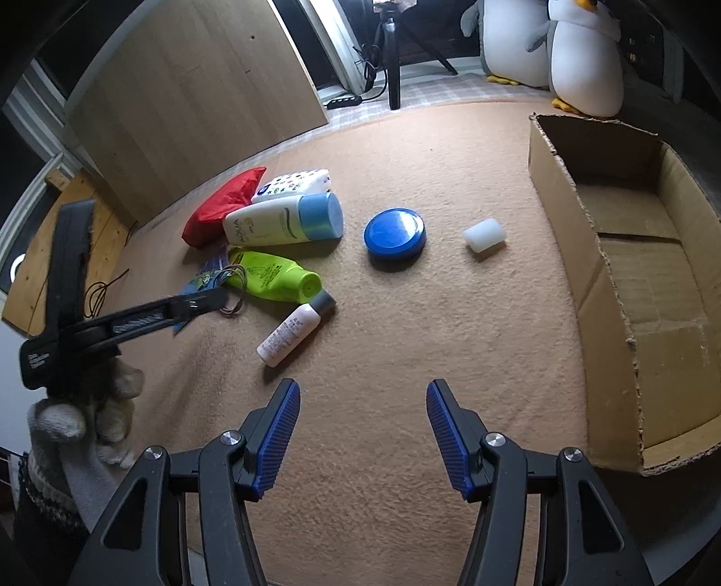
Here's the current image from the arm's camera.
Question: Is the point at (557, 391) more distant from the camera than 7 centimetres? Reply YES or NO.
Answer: YES

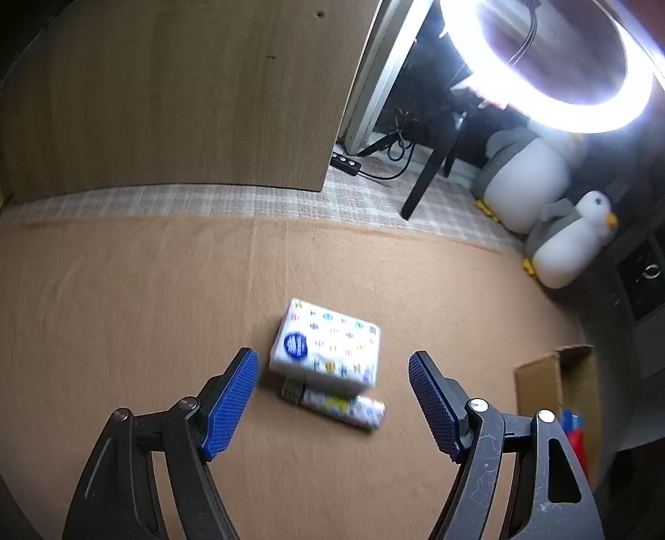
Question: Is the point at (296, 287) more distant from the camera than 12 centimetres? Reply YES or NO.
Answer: YES

